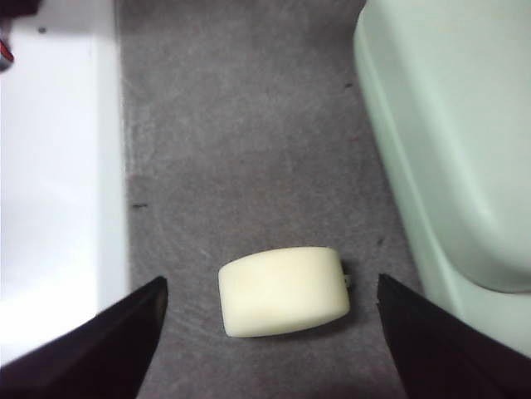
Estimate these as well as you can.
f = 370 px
* **width of the smooth bun in scene:** 4 cm
